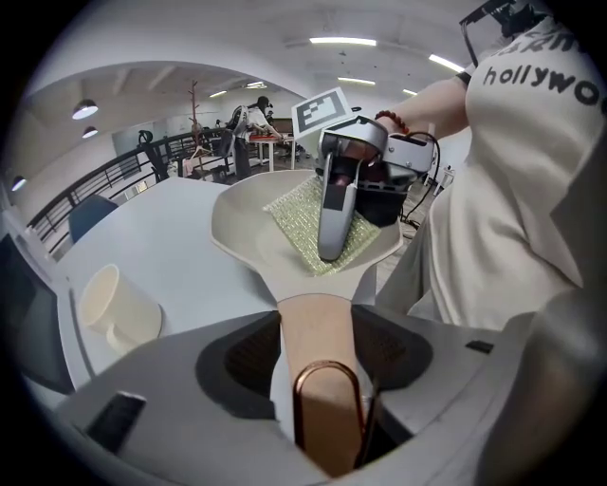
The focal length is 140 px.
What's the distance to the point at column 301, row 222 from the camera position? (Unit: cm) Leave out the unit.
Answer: 17.8
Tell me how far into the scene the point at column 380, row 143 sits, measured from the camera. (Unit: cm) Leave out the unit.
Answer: 11.6
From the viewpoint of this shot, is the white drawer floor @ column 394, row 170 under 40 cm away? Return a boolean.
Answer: Not in view.
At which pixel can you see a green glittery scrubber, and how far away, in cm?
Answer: column 296, row 212, 18.4 cm
